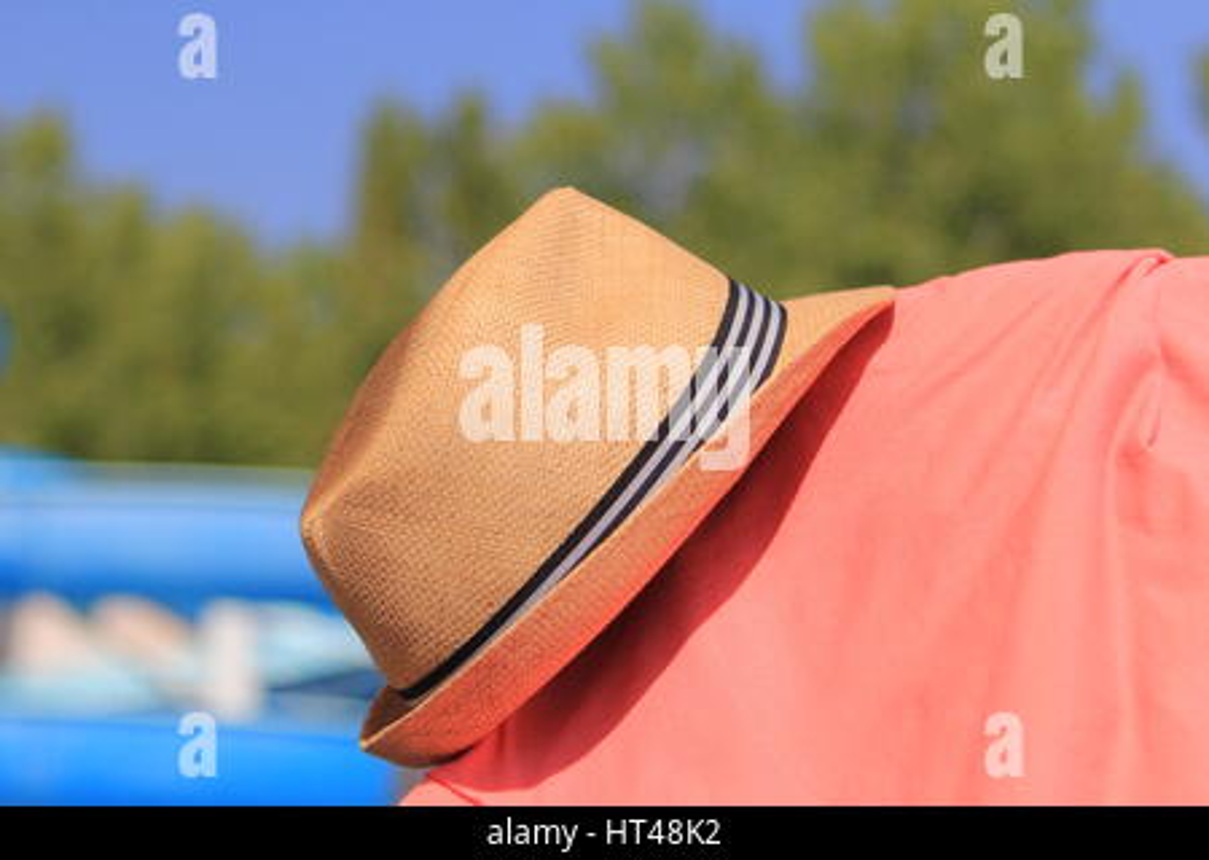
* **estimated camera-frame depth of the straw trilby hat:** 1.052 m
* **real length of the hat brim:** 0.259 m
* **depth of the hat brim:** 1.040 m
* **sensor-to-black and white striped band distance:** 1.041 m
